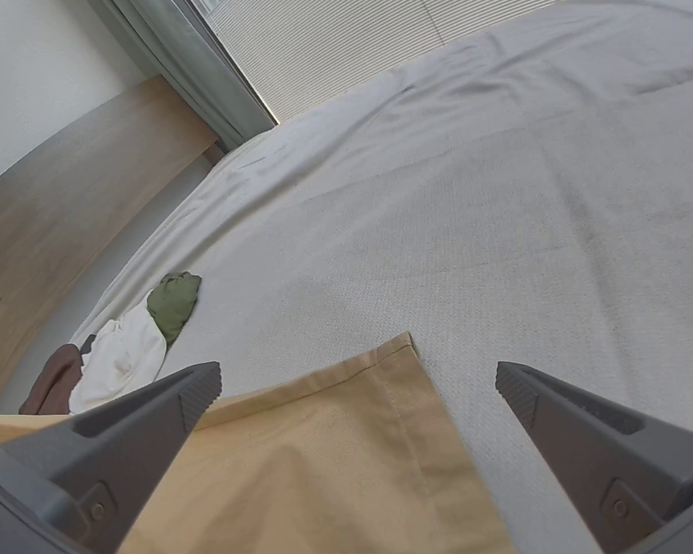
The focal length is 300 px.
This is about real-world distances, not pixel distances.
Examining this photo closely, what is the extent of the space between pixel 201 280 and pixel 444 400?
0.36 metres

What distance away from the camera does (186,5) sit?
0.77 meters

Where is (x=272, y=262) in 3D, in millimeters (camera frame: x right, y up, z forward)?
(-80, 15, 314)

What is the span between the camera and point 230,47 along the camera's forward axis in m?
0.90

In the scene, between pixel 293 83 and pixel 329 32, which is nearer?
pixel 329 32

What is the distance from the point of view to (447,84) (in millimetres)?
387

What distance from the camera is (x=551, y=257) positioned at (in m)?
0.14

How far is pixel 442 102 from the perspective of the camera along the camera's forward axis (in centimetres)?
35.1

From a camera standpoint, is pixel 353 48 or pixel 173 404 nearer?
pixel 173 404

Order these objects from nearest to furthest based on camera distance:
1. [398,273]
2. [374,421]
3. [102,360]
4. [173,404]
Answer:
[173,404] → [374,421] → [398,273] → [102,360]

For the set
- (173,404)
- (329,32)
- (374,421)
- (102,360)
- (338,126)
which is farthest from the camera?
(329,32)

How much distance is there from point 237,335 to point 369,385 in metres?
0.15

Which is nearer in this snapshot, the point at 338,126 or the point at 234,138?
the point at 338,126

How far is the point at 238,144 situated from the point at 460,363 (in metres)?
1.25

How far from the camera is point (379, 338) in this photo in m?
0.18

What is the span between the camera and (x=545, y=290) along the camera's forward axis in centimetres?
13.6

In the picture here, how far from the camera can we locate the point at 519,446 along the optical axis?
10.4cm

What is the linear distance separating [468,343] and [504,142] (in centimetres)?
18.7

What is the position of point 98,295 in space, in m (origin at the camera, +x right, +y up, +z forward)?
(-0.763, -0.090, 0.767)

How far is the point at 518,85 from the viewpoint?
0.894 feet

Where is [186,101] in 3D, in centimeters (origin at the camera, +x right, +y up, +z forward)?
(-67.4, 69.2, 98.9)

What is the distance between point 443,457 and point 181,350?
287 millimetres

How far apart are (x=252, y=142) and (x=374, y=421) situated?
111.3cm
